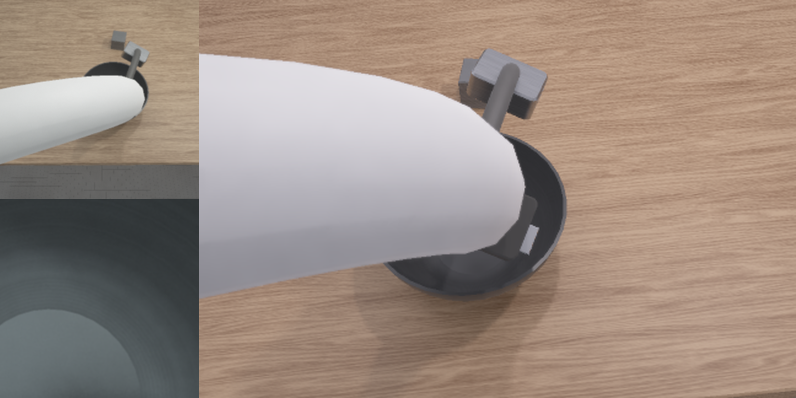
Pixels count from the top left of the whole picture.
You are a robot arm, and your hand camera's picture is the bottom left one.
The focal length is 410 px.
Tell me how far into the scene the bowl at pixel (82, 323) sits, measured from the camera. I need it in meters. 0.170 meters
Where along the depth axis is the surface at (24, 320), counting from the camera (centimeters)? 17.1 centimeters
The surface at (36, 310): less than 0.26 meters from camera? yes
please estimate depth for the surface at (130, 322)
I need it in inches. 6.6 inches
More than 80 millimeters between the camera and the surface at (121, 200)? yes
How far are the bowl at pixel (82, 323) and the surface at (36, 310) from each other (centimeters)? 1.9 centimeters
